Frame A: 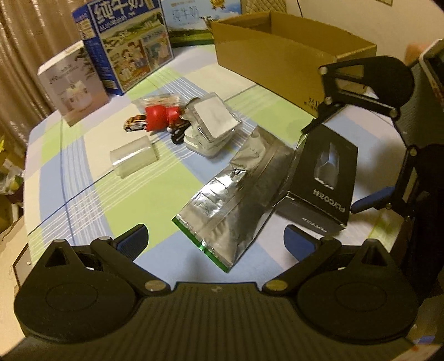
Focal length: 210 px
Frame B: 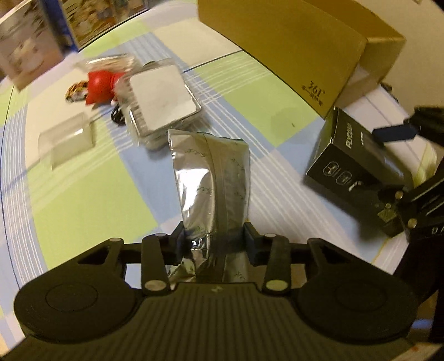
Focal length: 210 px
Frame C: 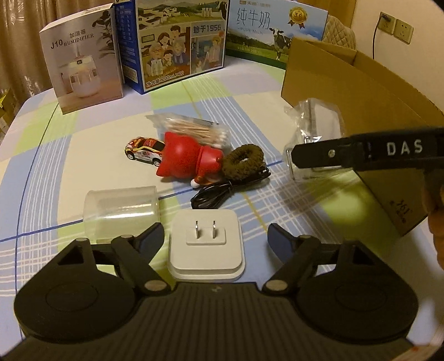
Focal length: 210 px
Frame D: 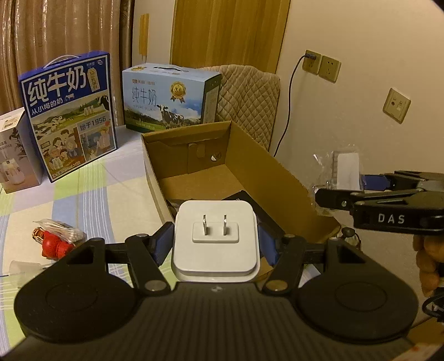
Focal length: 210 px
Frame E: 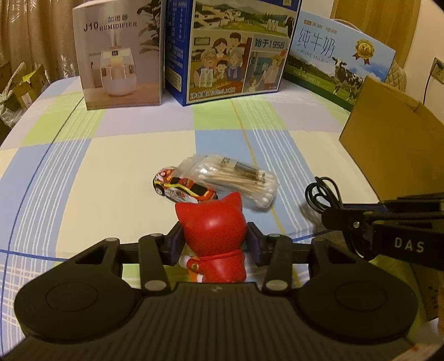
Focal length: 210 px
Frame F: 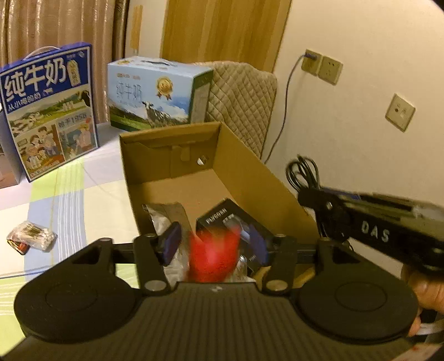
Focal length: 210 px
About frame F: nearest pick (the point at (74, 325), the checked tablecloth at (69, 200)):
The point at (74, 325).
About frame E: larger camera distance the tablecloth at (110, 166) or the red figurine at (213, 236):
The tablecloth.
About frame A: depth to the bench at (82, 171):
34.2 cm.
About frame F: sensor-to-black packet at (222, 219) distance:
34.1 cm.
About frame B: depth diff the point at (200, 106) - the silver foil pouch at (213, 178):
6.9 cm.
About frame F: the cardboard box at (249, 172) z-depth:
37.3 cm.
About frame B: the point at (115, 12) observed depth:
31.8 cm.
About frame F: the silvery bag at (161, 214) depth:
32.0 cm.
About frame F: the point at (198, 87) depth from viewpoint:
46.6 cm.
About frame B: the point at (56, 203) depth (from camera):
19.0 cm.
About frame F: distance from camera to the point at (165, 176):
44.8 cm.
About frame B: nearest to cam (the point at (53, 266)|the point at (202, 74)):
The point at (53, 266).
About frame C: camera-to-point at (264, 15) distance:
40.6 cm.
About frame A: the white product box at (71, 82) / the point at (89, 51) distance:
10.3 cm.
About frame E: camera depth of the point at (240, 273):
12.7 cm.
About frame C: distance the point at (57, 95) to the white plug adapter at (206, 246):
37.7 cm.
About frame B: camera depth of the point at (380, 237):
17.7 cm.
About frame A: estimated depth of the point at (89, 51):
39.2 cm.
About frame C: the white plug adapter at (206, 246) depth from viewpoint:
15.5 cm.
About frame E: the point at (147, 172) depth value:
22.0 cm.
